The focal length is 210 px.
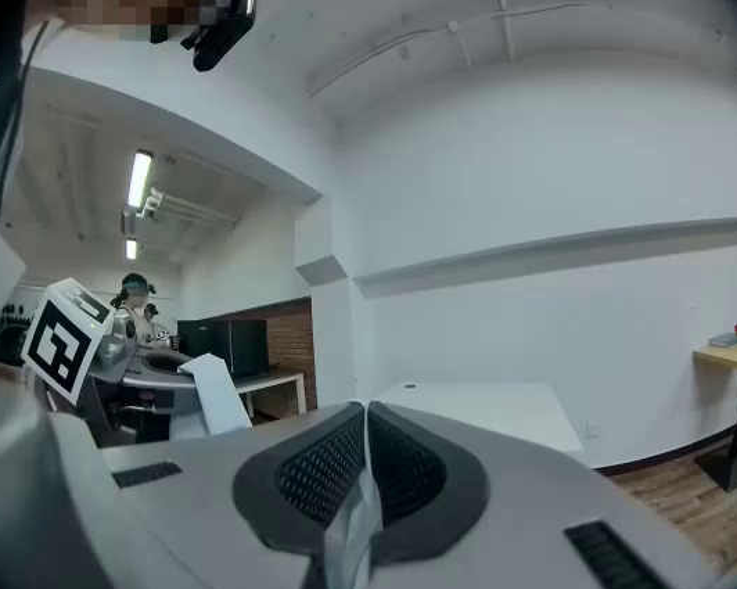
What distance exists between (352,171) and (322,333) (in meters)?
1.346

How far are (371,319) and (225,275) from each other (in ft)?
8.435

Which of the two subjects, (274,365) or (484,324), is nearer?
(484,324)

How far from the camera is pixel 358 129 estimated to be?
1.652 metres

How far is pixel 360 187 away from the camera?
1545 mm

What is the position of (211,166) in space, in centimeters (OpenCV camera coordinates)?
(-189.0, -156.1, 197.1)

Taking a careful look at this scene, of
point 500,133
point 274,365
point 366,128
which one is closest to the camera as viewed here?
point 500,133

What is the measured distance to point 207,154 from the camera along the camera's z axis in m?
0.952

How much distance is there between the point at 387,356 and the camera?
4.845 ft

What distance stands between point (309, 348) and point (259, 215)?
1842 millimetres

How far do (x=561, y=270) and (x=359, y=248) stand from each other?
4.289ft

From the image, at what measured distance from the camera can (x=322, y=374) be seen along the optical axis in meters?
1.540

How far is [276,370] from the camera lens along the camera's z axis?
1.827 metres

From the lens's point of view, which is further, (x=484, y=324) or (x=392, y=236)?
(x=392, y=236)

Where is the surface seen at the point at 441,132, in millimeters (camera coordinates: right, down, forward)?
(510, -1156, 1241)

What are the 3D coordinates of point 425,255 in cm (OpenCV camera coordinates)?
(34.8, -23.7, 123.7)

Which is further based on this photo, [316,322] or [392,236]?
[316,322]

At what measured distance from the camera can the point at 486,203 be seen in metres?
1.067

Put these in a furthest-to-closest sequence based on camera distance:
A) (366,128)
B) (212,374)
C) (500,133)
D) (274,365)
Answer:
(274,365) → (366,128) → (500,133) → (212,374)

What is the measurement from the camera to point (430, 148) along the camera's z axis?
4.190 feet

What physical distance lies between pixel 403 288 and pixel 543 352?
3.198 feet

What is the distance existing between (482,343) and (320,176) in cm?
166.8

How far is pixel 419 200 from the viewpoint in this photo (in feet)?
4.224
